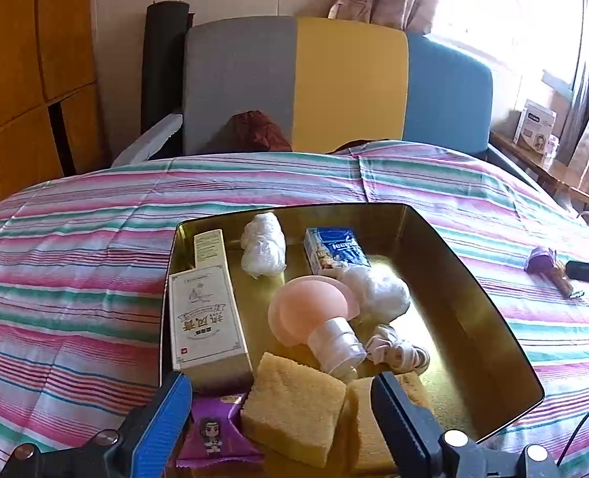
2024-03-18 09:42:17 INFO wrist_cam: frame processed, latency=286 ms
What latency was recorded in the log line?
The recorded latency was 286 ms.

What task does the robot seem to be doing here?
Sorting or packing small items

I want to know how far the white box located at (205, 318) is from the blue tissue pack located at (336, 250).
~15.3 centimetres

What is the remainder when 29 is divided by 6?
The remainder is 5, because 6 times 4 is 24 and 29 minus 24 is 5.

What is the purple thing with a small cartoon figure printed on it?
A shiny packet

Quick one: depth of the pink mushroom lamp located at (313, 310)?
~23.8 centimetres

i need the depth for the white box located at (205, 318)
~21.1 centimetres

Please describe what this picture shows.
A gold-coloured tray holding cartons, packets, white bundles and a pink rounded object sits on a striped cloth, with dark and blue gripper parts at the bottom edge and a grey, yellow and blue backrest behind.

